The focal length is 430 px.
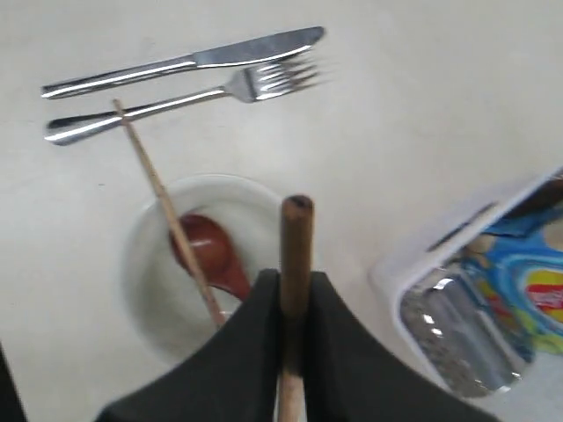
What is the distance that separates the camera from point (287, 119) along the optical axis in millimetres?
324

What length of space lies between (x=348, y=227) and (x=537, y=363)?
7.04 inches

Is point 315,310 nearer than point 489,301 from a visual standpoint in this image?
Yes

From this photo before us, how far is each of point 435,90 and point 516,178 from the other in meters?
0.091

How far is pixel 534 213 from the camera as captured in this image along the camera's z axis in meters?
0.260

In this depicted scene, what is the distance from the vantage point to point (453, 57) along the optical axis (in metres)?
0.333

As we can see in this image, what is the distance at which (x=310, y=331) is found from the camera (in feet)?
0.280

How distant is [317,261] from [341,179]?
0.064m

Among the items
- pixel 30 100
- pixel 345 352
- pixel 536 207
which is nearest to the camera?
pixel 345 352

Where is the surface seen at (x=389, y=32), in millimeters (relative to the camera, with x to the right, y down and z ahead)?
(82, -122, 330)

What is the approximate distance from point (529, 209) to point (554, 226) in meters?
0.024

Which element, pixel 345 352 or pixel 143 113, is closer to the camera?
pixel 345 352

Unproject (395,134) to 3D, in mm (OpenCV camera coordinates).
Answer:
(87, -45, 329)

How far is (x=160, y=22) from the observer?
1.042 feet

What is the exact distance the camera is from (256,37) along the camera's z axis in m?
0.323

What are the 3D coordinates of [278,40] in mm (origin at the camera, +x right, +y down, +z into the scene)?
(-2, -114, 324)

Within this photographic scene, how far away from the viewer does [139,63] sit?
317mm

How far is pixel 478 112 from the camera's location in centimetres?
33.3

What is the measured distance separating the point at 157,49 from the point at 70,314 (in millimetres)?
201

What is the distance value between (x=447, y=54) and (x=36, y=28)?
11.87 inches

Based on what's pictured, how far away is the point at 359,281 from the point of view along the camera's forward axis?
0.327 m

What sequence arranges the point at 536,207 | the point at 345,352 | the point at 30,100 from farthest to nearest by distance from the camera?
1. the point at 30,100
2. the point at 536,207
3. the point at 345,352

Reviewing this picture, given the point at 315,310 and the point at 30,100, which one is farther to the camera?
the point at 30,100
